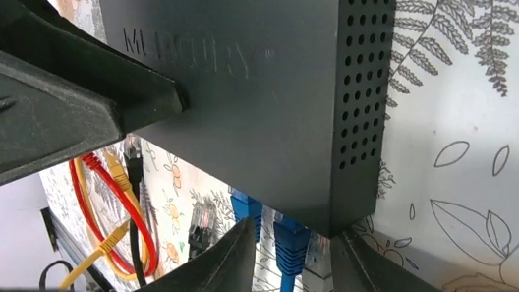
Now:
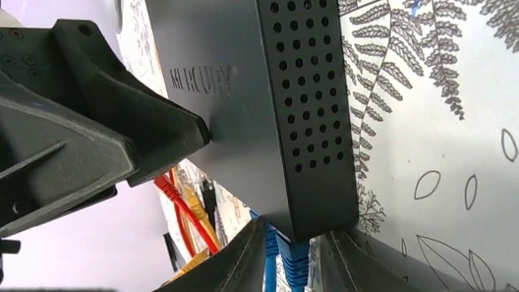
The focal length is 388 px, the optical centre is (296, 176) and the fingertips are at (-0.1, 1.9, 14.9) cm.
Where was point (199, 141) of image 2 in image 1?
[175, 108]
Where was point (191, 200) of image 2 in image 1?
[114, 169]
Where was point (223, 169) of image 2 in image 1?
[193, 143]
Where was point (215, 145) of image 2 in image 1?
[192, 113]
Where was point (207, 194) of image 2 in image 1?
[134, 162]
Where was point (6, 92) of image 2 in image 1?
out of view
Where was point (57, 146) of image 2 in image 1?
[2, 105]
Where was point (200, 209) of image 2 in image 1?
[124, 180]
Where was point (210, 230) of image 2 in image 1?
[135, 203]
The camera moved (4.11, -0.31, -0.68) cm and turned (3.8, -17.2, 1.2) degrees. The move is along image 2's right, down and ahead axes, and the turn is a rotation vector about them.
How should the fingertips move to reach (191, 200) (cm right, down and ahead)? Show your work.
Match in image 1: (114, 169)
Lens distortion: small
Corrected for the turn = (114, 169) rotated by (-3.8, 17.2, -1.2) degrees = (242, 197)
Shift in x = 242 - 191 = 51 px
Pixels from centre = 242 - 296 = -54 px
Depth = (focal length * move right - pixels from centre * move ahead) / shift = (388 * 4.11 - (-54) * (-0.68)) / 51 = (1594.68 - 36.72) / 51 = 1557.96 / 51 = 30.5 cm
Right of the camera = (x - centre x) * depth / focal length = (191 - 296) * 30.5 / 388 = -8.3 cm
Down from the camera = (y - centre y) * depth / focal length = (200 - 176) * 30.5 / 388 = 1.9 cm
Offset = (right, down, depth) - fingertips = (-8.3, 1.9, 30.5) - (-0.1, 1.9, 14.9) = (-8.2, 0.0, 15.6) cm
Between the fingers? no
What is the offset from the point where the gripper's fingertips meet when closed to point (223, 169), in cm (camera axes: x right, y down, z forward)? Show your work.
Match in image 1: (193, 143)
Lens distortion: small
Corrected for the turn = (193, 143) rotated by (-3.8, 17.2, -1.2) degrees = (312, 171)
Shift in x = 312 - 223 = 89 px
Pixels from centre = 312 - 296 = 16 px
Depth = (focal length * move right - pixels from centre * move ahead) / shift = (388 * 4.11 - 16 * (-0.68)) / 89 = (1594.68 - (-10.88)) / 89 = 1605.56 / 89 = 18.0 cm
Right of the camera = (x - centre x) * depth / focal length = (223 - 296) * 18.0 / 388 = -3.4 cm
Down from the camera = (y - centre y) * depth / focal length = (169 - 176) * 18.0 / 388 = -0.3 cm
Offset = (right, down, depth) - fingertips = (-3.4, -0.3, 18.0) - (-0.1, 1.9, 14.9) = (-3.3, -2.2, 3.1) cm
Between the fingers? no
